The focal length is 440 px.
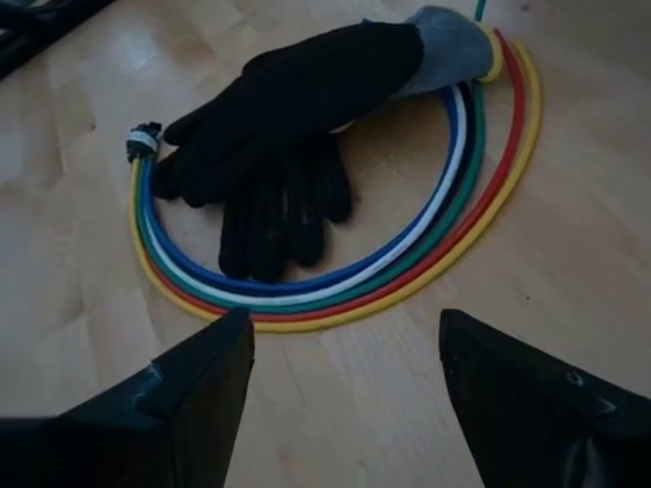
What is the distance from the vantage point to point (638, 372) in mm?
174

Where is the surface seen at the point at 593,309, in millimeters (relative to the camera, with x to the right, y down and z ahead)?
(113, 28, 190)

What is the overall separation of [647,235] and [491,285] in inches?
2.70

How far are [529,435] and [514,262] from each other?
153mm

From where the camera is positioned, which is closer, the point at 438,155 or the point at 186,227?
the point at 438,155

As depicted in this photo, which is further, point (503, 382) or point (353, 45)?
point (353, 45)

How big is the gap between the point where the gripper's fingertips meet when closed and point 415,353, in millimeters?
106

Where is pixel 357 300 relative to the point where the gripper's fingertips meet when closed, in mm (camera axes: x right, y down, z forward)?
(11, 9, 113)

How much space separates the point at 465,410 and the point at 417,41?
21.5cm

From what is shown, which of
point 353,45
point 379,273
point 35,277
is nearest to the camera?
point 379,273

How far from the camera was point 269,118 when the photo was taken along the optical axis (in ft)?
0.84

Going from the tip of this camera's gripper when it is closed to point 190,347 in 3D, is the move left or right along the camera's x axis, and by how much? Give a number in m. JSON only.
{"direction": "left", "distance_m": 0.029}

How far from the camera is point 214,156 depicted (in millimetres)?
271

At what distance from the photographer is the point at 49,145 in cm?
41.5

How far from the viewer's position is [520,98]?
0.844 feet

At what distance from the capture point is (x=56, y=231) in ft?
1.12

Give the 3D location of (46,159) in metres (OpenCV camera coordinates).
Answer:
(-0.266, -0.081, 0.405)

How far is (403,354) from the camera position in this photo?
0.675 ft

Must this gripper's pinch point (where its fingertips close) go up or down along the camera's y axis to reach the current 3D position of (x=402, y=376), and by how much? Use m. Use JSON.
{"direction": "down", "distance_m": 0.041}

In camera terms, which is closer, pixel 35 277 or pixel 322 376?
pixel 322 376

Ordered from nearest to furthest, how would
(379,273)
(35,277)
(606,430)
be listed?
(606,430)
(379,273)
(35,277)

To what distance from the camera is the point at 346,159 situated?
27.8cm

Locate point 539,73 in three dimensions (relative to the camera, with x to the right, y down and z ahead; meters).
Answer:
(0.125, -0.100, 0.265)

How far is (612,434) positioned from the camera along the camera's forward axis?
0.06 m

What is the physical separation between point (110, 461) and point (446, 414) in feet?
0.56

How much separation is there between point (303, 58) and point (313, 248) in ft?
0.39

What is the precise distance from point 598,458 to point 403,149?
22.6cm
